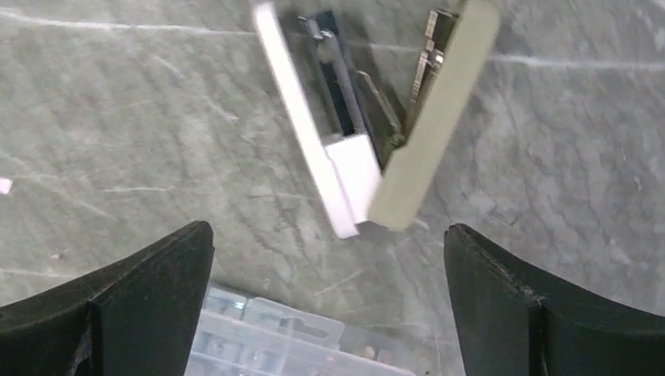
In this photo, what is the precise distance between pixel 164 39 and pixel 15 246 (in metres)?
0.134

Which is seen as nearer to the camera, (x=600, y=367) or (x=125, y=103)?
(x=600, y=367)

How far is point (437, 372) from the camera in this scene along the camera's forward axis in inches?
10.40

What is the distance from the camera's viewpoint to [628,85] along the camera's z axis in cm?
21.2

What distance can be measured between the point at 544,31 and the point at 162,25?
0.553 ft

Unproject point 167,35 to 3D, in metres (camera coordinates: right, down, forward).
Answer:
(-0.073, -0.068, 0.212)

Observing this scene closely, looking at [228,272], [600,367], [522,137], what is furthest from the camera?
[228,272]

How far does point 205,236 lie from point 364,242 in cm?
10.7

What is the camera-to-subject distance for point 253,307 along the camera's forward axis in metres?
0.241

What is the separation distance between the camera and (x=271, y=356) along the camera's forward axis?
0.218m

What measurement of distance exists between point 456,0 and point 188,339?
0.553 ft

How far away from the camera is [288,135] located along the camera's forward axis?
0.224 metres

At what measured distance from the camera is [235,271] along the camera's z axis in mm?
248

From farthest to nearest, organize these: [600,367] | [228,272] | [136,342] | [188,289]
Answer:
[228,272]
[188,289]
[136,342]
[600,367]

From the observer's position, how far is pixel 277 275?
24.8cm

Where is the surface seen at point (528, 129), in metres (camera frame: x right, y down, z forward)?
(0.092, -0.027, 0.220)

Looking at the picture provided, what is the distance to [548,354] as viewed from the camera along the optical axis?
74 mm

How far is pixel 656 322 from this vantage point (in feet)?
0.221

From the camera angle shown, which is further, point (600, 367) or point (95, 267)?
point (95, 267)

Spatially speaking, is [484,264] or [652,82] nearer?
[484,264]

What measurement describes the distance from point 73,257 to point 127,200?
0.045m

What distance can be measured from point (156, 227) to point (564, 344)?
0.211 m

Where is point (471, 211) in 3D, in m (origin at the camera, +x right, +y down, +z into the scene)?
(0.068, 0.011, 0.234)
